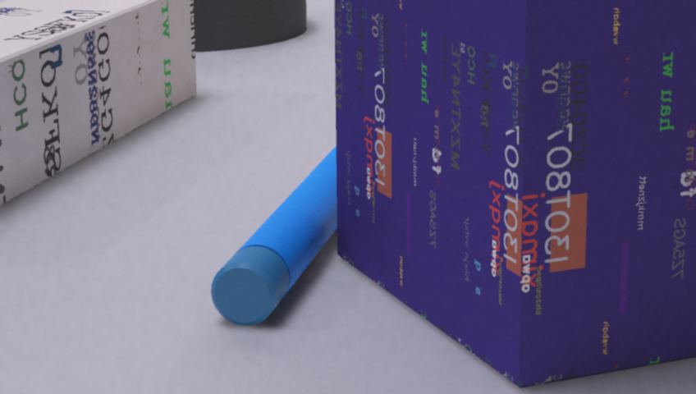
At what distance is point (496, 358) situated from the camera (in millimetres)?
317

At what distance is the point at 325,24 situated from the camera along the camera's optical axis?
2.329 feet

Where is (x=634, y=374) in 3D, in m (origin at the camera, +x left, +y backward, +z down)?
(-0.055, -0.317, 0.034)

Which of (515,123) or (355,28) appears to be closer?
(515,123)

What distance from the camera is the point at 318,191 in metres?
0.396

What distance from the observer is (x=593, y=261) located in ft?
1.016

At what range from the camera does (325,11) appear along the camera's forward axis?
2.441 ft

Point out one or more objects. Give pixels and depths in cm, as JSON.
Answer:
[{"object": "marker", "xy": [279, 249], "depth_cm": 35.5}]

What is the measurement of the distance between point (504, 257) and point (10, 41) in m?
0.198

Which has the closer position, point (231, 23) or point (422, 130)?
point (422, 130)

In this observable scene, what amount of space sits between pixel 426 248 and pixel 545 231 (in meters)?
0.044

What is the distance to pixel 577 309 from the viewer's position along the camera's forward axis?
311 millimetres

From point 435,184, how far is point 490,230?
2.5 cm

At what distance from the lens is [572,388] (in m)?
0.311

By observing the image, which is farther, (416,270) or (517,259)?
(416,270)

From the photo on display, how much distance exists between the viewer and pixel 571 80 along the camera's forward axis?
29.8 centimetres

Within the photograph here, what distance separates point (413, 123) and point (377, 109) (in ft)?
0.060

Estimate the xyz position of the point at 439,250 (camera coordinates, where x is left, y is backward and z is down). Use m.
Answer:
(-0.019, -0.336, 0.011)
